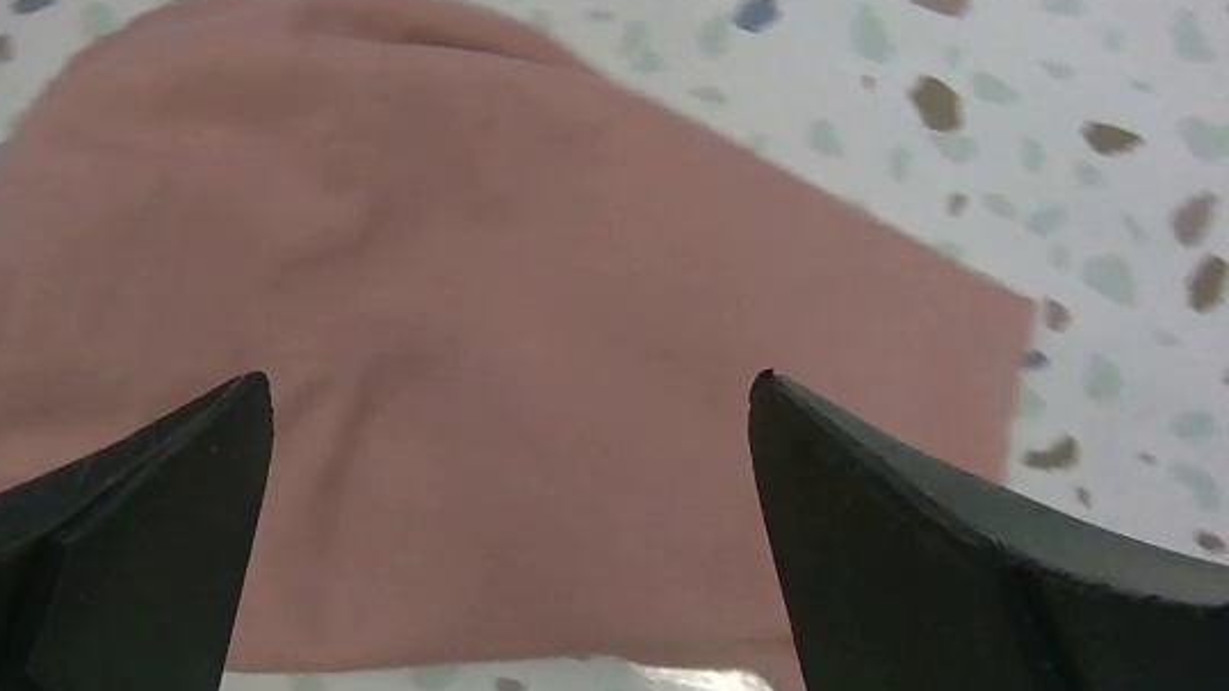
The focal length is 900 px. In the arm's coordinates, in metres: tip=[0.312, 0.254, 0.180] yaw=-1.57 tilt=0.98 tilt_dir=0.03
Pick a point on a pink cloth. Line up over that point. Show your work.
Pink cloth: at (511, 288)
Spot straight below the gripper: (532, 389)
Gap right in the image: about -0.007 m
Gap up in the image: about 0.033 m
Image right, in the arm's axes = (cos(yaw), sin(yaw)) = (cos(-1.57), sin(-1.57)) = (0.001, -1.000)
Image up, in the arm's axes = (-sin(yaw), cos(yaw)) = (1.000, 0.001)
Move = gap right * image right + gap up * image up = -0.007 * (0.001, -1.000) + 0.033 * (1.000, 0.001) = (0.033, 0.007) m
Goal = tip + move = (0.312, 0.254) + (0.033, 0.007) = (0.345, 0.261) m
Distance to move = sqrt(0.033^2 + 0.007^2) = 0.034 m
Already lined up (within 0.02 m)? 0.034 >= 0.02, so no
